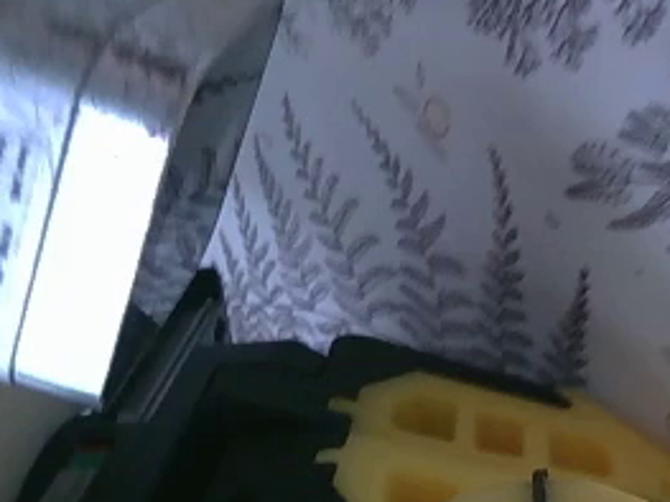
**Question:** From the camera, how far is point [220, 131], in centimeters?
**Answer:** 12.0 centimeters

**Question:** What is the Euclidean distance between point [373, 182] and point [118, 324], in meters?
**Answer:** 0.105 meters

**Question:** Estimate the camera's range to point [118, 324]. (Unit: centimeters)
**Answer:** 11.2 centimeters

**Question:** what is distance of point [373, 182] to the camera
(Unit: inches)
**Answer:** 8.3 inches

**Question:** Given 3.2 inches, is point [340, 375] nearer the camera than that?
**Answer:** No

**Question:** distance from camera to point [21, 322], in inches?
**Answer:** 4.5 inches

